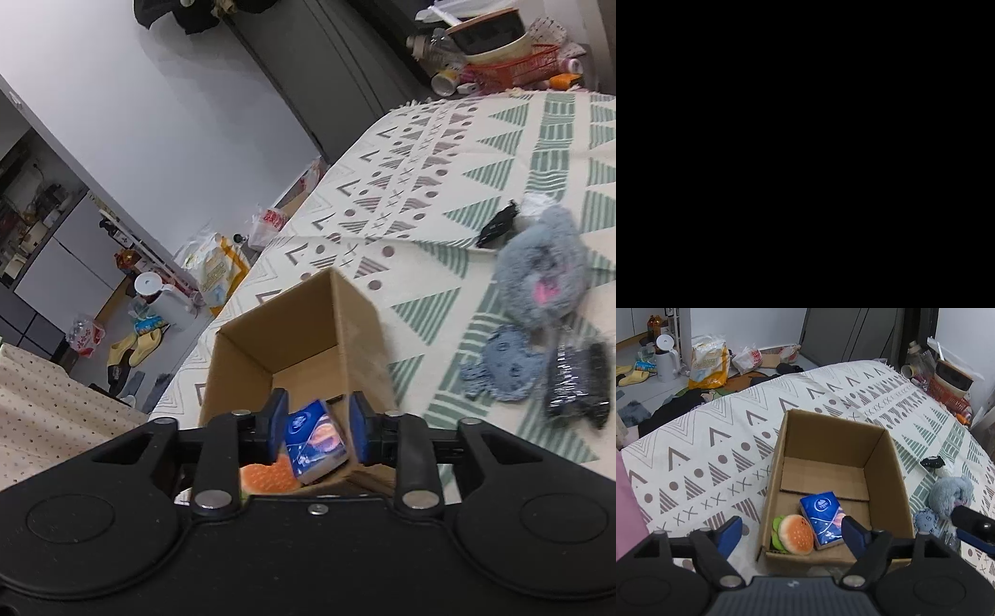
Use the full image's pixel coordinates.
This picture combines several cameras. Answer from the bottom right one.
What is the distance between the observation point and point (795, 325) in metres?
1.361

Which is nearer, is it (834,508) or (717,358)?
(834,508)

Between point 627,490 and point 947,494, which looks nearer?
point 627,490

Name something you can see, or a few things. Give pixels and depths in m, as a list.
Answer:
- open cardboard box [885, 462]: 0.280 m
- blue tissue pack [823, 515]: 0.256 m
- black clip [932, 462]: 0.370 m
- grey fluffy plush [950, 491]: 0.289 m
- plush burger [795, 533]: 0.216 m

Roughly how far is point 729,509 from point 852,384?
45.1cm

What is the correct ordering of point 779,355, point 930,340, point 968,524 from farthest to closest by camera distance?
point 779,355 > point 930,340 > point 968,524

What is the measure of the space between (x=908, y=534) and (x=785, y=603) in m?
0.192

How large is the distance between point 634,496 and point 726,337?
1.188 meters

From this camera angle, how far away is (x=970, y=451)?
0.483m

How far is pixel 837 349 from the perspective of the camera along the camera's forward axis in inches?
52.94

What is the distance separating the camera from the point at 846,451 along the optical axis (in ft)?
1.083

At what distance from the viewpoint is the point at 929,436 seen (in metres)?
0.479

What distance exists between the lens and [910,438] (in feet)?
1.498

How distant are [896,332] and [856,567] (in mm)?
897

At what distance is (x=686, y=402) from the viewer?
807mm

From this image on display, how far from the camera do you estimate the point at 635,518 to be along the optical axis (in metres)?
0.217

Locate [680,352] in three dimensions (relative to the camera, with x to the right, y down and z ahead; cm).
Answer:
(-81.1, -74.3, 108.4)

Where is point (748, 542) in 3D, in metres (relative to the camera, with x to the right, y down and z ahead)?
(-0.071, 0.101, 0.245)
